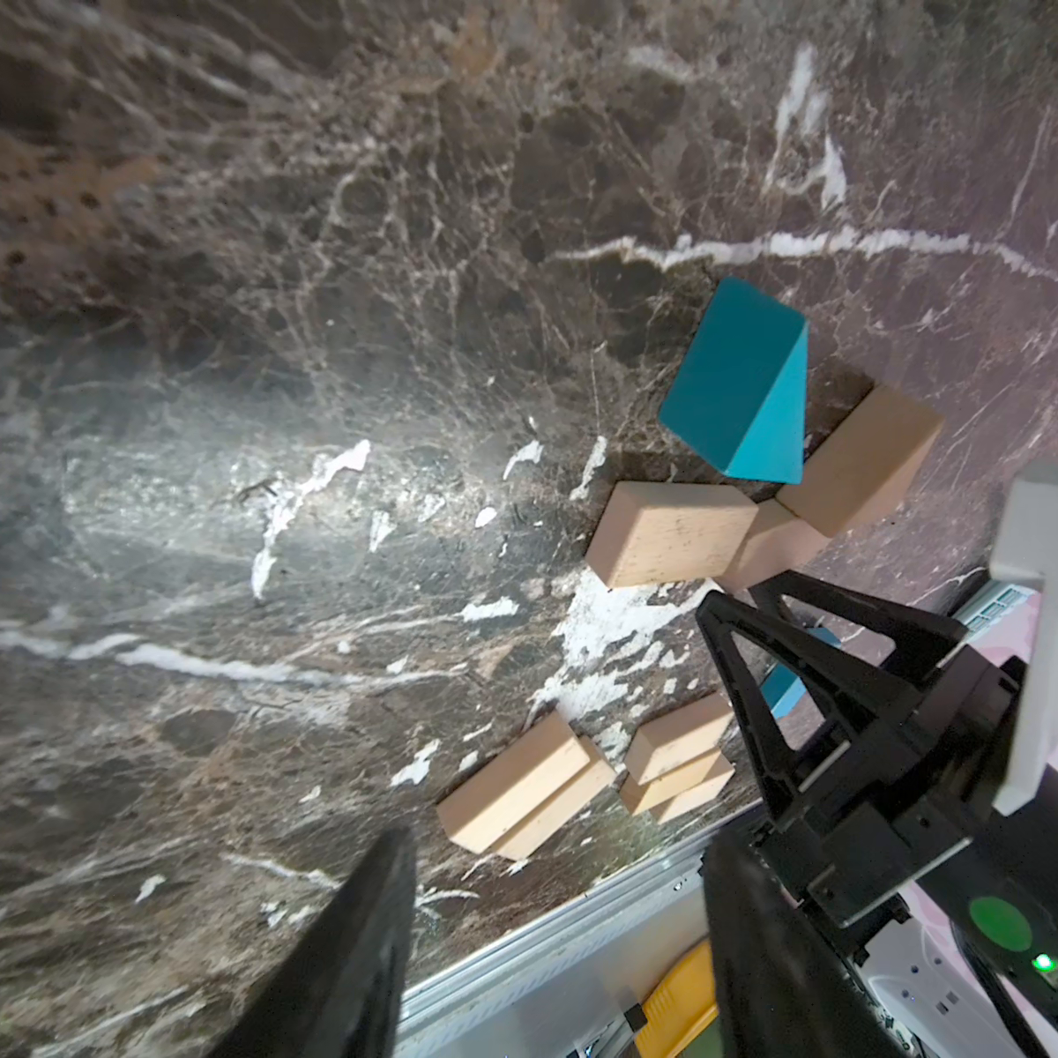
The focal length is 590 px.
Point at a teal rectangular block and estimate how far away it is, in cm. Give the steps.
Position in the image: (735, 394)
Edge pixels: (686, 355), (803, 409)
Span in the image = sqrt((803 - 686)^2 + (409 - 355)^2) = 129 px
Physical span ≈ 3.4 cm
Distance from the camera = focal length * physical span / span in the image = 590 * 3.4 / 129 = 15.6 cm
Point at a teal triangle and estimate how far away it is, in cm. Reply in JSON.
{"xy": [771, 446], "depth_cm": 15.9}
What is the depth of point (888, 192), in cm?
17.2
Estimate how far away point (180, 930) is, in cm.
19.0
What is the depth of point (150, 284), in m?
0.092
